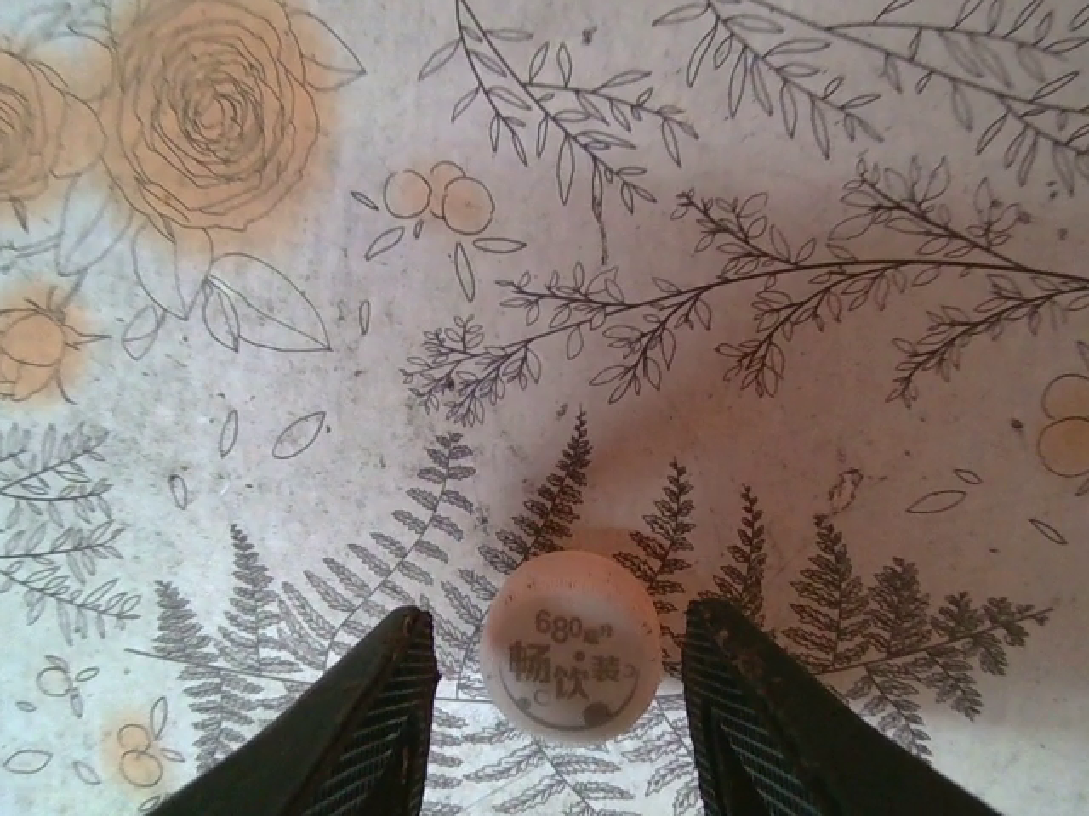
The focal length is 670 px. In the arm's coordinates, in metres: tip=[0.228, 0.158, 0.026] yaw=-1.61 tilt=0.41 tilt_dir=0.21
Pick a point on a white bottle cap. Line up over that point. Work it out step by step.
White bottle cap: pixel (572, 638)
Going straight down, the gripper lands at: (561, 631)
Gap right in the picture ≈ 0.001 m
Gap up in the picture ≈ -0.001 m
Picture right, in the arm's axes = (cos(yaw), sin(yaw)) = (cos(-1.61), sin(-1.61)) = (-0.039, -0.999)
Picture up, in the arm's axes = (-sin(yaw), cos(yaw)) = (0.999, -0.039)
Move = gap right × picture right + gap up × picture up = 0.001 × (-0.039, -0.999) + (-0.001) × (0.999, -0.039) = (-0.001, -0.001) m
New position = tip + move = (0.228, 0.158) + (-0.001, -0.001) = (0.227, 0.157) m
Length of the move = √((-0.001)² + (-0.001)²) = 0.001 m
Lined up before moving (within 0.02 m)? 0.001 < 0.02, so yes
